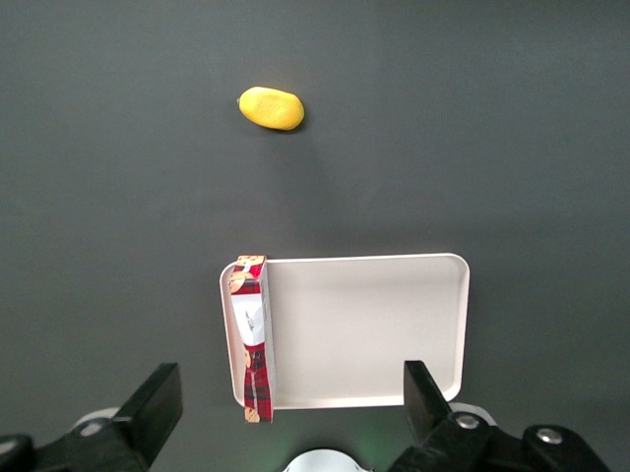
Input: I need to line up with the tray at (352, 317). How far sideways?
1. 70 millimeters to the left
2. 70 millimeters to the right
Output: 2
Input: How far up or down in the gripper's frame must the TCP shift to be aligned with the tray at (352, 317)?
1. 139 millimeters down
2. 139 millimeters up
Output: 1
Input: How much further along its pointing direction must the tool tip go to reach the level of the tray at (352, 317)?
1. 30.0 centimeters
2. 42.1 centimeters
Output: 2
